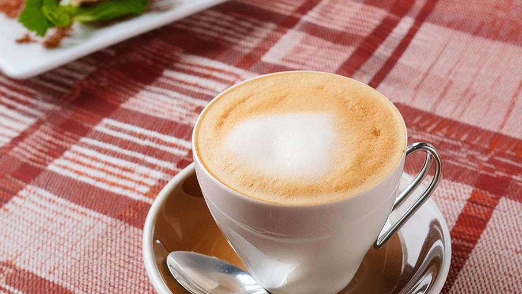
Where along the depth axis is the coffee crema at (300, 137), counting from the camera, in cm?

43.0 centimeters

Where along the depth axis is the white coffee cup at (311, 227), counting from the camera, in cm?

40.7 centimeters

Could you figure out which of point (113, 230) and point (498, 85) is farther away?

Point (498, 85)

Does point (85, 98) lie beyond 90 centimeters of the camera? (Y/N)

N

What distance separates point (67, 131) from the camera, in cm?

58.6 centimeters

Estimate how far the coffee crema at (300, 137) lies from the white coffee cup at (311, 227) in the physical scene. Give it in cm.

4.6 centimeters

